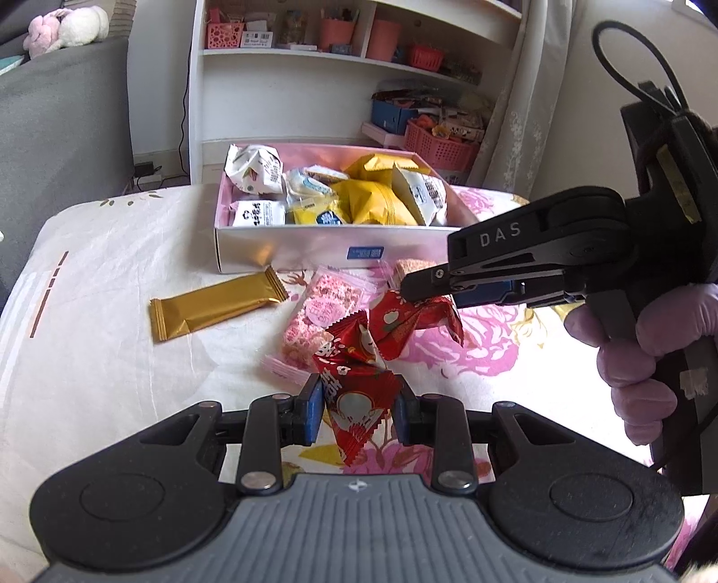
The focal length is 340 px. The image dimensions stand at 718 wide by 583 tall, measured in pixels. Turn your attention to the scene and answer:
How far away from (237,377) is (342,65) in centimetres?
118.5

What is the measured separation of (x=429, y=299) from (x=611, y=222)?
0.376 feet

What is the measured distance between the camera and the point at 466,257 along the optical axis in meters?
0.14

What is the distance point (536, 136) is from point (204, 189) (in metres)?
0.94

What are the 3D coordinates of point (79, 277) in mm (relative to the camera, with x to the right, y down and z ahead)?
(-249, -24, 224)

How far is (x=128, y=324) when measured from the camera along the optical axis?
0.21m

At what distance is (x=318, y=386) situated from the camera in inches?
5.19

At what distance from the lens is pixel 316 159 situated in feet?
1.30

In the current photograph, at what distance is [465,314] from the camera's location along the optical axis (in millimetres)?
281

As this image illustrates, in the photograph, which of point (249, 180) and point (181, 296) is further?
point (249, 180)

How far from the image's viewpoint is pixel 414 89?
1015 mm

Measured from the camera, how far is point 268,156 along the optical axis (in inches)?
13.05

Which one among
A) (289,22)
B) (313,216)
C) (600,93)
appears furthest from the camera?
(289,22)

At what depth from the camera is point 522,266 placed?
0.446 feet

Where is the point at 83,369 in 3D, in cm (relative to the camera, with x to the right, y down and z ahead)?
(-19.1, 4.6, 17.4)

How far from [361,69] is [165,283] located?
1.15 metres

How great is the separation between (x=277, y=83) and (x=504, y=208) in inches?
36.43

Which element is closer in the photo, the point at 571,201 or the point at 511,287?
the point at 571,201

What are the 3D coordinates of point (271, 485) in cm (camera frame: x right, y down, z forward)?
(-1.7, 3.6, 5.8)

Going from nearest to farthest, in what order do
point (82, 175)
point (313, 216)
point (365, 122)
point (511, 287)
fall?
point (511, 287) < point (313, 216) < point (82, 175) < point (365, 122)

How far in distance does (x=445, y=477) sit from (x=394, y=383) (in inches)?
2.74

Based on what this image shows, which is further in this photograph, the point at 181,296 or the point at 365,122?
the point at 365,122

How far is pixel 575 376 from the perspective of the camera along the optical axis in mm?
255
